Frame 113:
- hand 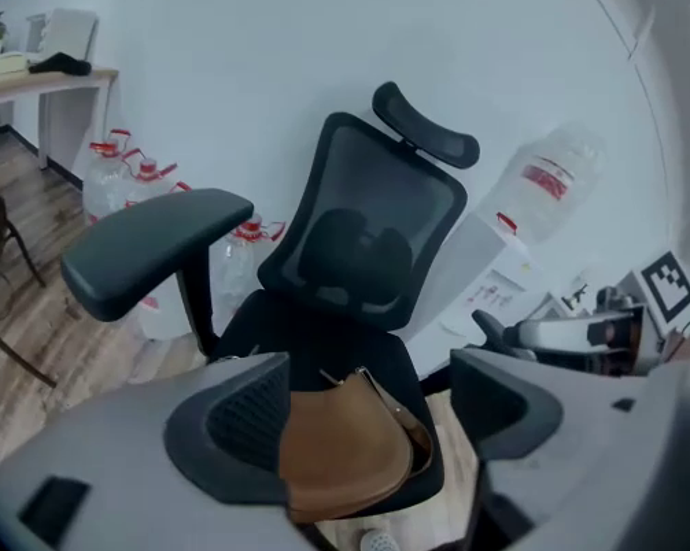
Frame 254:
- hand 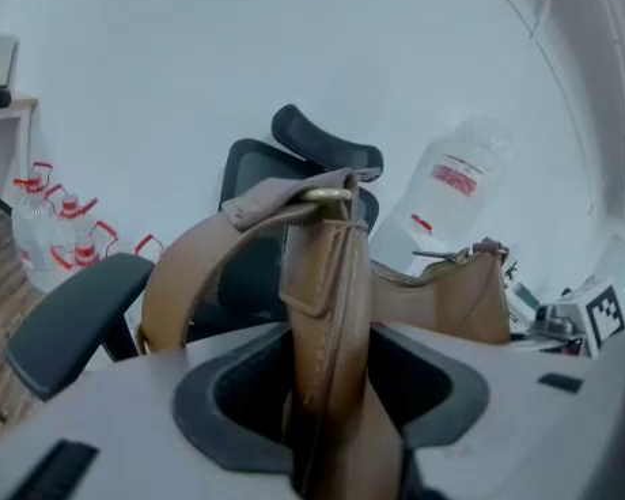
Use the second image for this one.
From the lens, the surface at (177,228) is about 66.6 cm away.
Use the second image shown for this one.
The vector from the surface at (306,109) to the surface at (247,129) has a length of 20.2 cm.
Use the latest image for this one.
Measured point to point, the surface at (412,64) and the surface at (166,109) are 86.8 cm apart.
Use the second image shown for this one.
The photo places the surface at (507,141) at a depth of 47.3 cm.
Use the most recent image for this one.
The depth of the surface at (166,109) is 49.4 cm.
